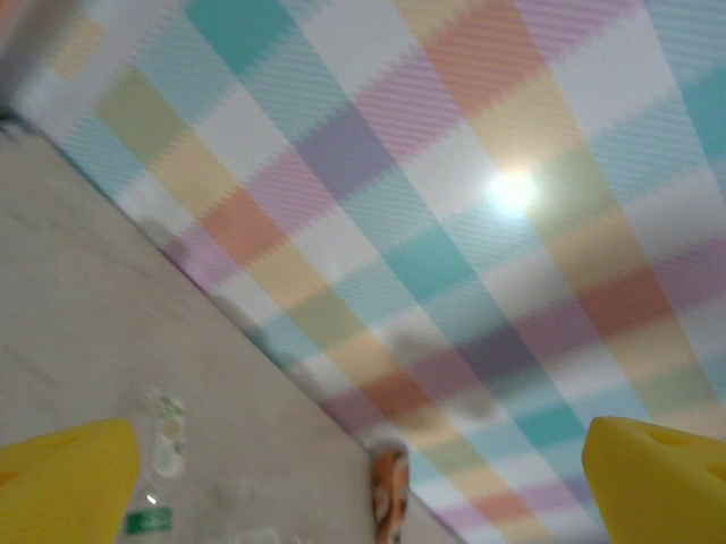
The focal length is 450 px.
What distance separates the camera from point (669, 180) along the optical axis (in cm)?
46.4

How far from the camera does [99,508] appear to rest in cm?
8.0

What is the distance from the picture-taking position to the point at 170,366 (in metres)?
0.55

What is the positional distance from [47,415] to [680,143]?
26.54 inches

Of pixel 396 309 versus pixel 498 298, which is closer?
pixel 498 298

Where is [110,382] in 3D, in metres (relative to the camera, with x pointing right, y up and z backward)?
(-0.267, -0.119, -0.480)

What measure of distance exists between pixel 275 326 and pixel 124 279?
0.712 ft

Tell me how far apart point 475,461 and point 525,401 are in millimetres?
171

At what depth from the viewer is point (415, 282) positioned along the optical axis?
586mm

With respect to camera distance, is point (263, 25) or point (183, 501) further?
point (183, 501)

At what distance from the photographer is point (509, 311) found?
0.59 meters

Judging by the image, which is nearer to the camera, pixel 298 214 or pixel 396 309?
pixel 298 214

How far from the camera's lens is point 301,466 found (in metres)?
0.65

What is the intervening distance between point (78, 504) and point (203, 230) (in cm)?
55.1

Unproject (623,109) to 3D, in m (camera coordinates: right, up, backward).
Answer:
(0.263, 0.162, -0.435)

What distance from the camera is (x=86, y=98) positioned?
0.52 m

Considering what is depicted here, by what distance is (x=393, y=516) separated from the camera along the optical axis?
69.6cm
